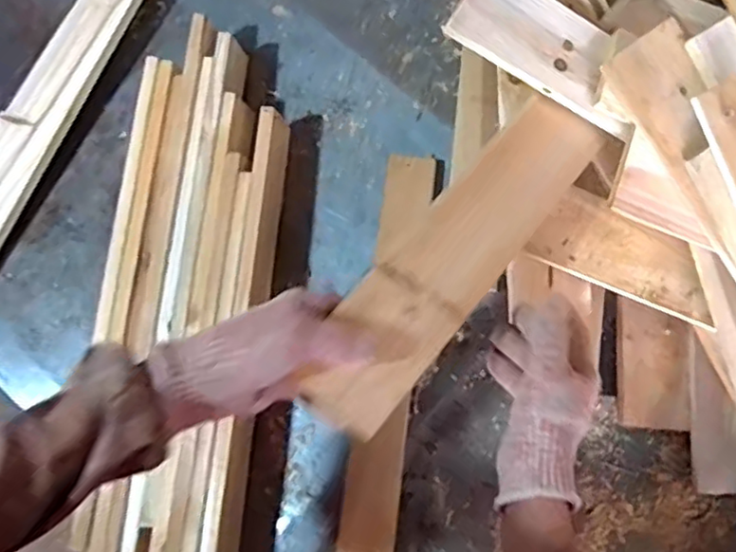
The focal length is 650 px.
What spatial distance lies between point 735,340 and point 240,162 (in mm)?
534

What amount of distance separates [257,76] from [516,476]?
0.557m

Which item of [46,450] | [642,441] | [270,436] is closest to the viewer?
[46,450]

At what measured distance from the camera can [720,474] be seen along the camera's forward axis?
0.600 metres

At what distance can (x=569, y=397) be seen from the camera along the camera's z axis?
1.461ft

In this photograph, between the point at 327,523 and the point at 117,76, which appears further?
the point at 117,76

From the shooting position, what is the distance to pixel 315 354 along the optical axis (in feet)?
1.533

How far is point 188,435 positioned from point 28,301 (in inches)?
10.31

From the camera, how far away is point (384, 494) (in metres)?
0.670

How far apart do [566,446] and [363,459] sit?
0.902 feet

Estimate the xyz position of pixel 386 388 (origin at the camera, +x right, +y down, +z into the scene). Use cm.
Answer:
(1.9, 8.1, 49.1)

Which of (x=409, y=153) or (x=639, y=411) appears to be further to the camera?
(x=409, y=153)

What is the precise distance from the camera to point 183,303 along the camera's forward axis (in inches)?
27.49

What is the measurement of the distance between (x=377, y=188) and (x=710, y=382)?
0.415 m

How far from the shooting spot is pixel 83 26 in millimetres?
794

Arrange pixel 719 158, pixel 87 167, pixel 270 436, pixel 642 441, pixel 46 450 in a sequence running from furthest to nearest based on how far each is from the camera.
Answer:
pixel 87 167 → pixel 270 436 → pixel 642 441 → pixel 719 158 → pixel 46 450

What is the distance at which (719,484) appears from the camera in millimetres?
600

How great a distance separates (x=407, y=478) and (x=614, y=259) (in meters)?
0.302

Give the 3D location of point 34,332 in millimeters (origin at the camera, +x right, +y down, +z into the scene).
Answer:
(-334, 54, 796)

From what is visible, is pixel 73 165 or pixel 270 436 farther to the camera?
pixel 73 165

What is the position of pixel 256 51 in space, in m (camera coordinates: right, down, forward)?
(-0.123, -0.269, 0.801)

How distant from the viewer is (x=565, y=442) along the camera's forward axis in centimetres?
44.4

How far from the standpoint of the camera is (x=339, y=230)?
2.425ft
